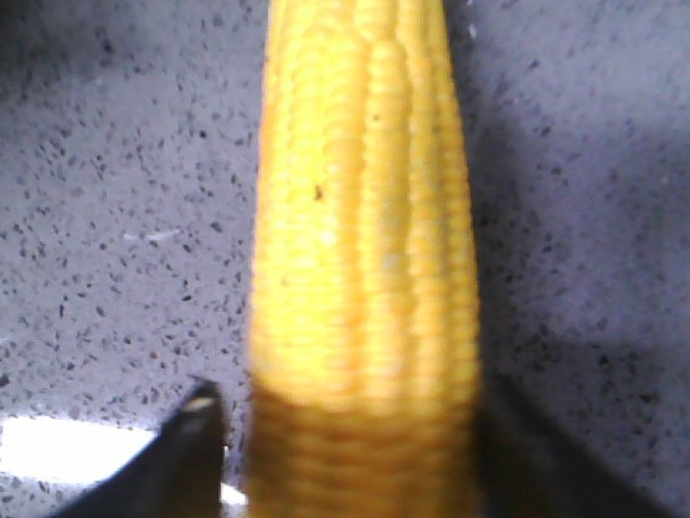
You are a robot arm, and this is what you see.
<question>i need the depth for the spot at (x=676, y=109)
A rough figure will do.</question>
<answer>0.16 meters</answer>
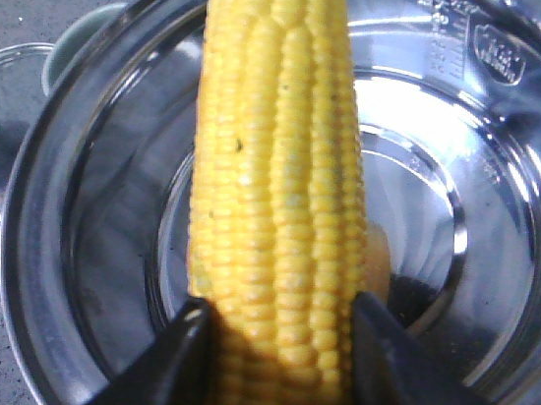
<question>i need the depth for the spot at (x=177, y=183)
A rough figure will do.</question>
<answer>0.27 meters</answer>
